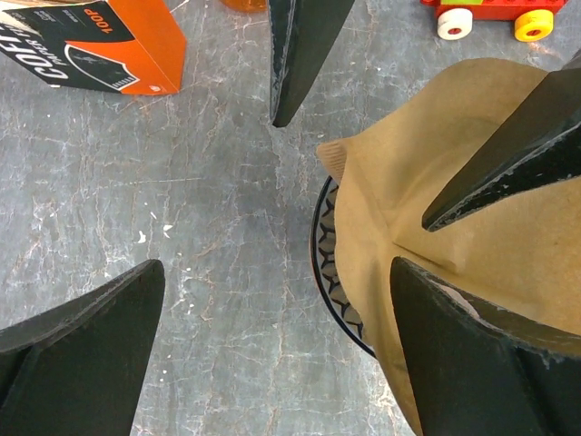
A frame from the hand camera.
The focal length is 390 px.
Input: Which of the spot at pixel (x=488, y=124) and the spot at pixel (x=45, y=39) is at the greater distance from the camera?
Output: The spot at pixel (x=45, y=39).
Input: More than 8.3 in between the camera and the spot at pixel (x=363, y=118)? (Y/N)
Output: Y.
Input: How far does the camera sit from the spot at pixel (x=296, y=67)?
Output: 4.8 in.
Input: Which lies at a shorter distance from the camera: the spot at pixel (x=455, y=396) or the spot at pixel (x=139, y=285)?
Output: The spot at pixel (x=455, y=396).
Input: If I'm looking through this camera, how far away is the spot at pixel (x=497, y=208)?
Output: 5.9 in.
